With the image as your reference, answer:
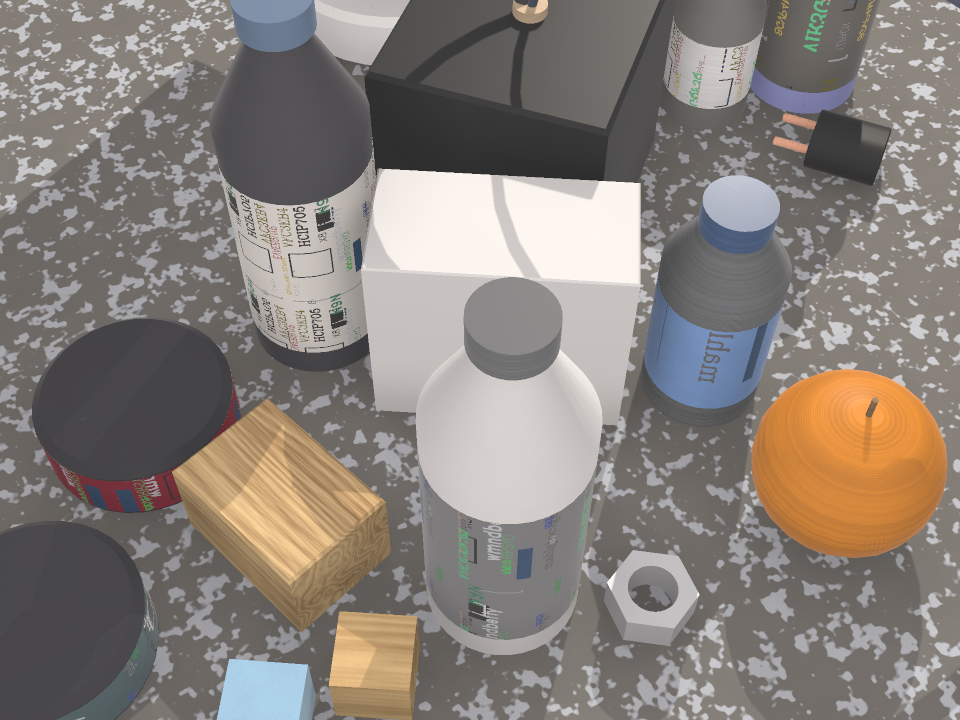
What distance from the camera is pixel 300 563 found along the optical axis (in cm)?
48.9

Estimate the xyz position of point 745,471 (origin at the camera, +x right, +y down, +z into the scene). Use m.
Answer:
(0.117, 0.049, 0.567)

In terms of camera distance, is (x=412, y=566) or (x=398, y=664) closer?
(x=398, y=664)

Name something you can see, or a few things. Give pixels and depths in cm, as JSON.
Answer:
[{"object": "cube", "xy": [375, 665], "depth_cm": 48.1}]

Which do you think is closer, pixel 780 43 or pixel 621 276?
pixel 621 276

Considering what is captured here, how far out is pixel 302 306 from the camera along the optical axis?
1.834 feet

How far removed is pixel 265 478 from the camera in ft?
1.678

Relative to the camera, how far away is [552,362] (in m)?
0.394

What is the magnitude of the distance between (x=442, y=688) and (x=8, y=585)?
0.172 m

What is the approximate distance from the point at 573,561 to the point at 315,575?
0.101 metres

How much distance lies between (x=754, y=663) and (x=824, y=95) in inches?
12.87

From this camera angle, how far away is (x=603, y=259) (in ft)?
1.667

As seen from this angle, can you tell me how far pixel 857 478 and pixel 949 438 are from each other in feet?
0.361

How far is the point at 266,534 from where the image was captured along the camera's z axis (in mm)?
497

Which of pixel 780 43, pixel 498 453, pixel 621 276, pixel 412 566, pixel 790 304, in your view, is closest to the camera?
pixel 498 453

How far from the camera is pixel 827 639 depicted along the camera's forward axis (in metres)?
0.520

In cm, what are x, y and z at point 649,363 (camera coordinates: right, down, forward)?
(7.6, 0.2, 57.4)

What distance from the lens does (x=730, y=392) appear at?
22.07 inches
